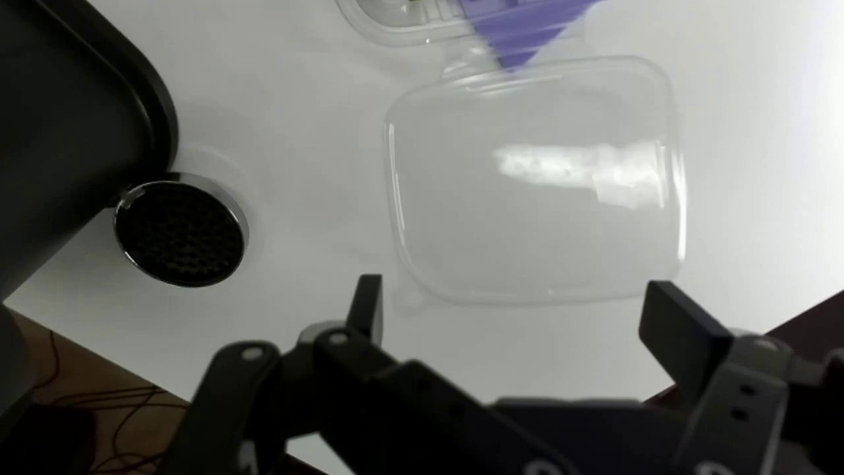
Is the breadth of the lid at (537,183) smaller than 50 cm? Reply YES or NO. YES
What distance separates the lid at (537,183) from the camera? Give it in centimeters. Estimated at 38 cm.
